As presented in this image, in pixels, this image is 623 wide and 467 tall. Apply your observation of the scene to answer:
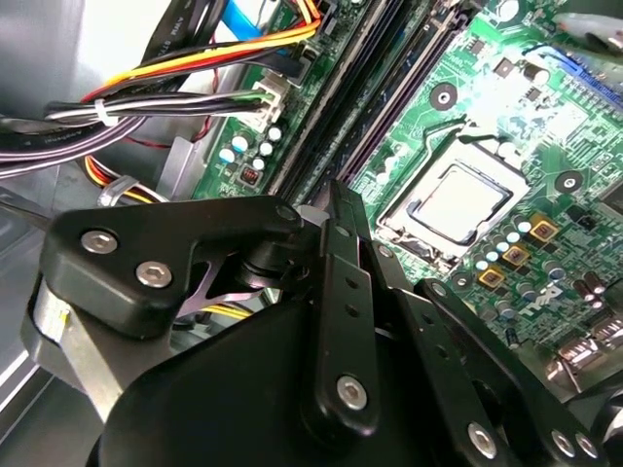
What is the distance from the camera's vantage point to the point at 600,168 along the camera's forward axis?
178mm

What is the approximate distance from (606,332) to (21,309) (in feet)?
0.947

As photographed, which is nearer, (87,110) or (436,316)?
(436,316)

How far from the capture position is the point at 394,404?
0.073m

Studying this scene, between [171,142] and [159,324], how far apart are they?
16.6 centimetres

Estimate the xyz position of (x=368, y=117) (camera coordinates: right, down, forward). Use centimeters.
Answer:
(2.6, -5.2, 17.5)

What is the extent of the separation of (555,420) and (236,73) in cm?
17.5

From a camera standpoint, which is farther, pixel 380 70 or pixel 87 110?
pixel 380 70

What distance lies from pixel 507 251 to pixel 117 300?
0.626 feet

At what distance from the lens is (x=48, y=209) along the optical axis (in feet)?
0.583

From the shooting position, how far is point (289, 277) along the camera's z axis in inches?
4.51

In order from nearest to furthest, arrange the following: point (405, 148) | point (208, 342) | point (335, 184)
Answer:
point (208, 342) < point (335, 184) < point (405, 148)

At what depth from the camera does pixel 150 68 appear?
126 millimetres

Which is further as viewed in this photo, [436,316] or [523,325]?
[523,325]

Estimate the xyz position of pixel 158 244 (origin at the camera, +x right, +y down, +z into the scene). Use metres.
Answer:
(-0.031, 0.003, 0.080)

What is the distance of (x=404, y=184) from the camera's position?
0.192 metres

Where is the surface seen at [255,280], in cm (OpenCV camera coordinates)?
(-1.6, 1.4, 11.1)

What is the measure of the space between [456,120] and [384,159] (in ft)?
0.120

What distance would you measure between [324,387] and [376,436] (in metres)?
0.014

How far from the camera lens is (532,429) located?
7.9 centimetres

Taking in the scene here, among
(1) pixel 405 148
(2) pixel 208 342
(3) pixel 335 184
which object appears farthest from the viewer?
(1) pixel 405 148

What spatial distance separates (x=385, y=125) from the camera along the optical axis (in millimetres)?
178

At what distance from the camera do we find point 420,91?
0.556 ft
